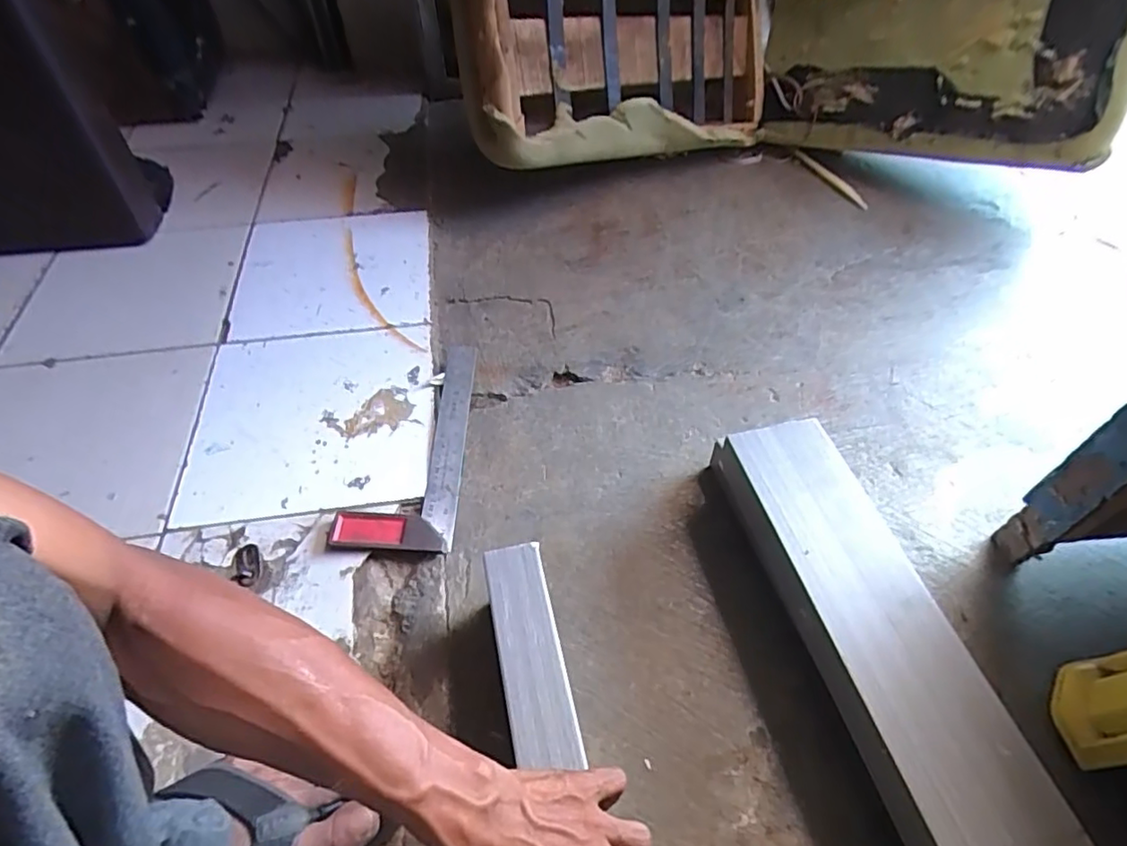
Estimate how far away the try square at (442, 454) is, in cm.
73.2
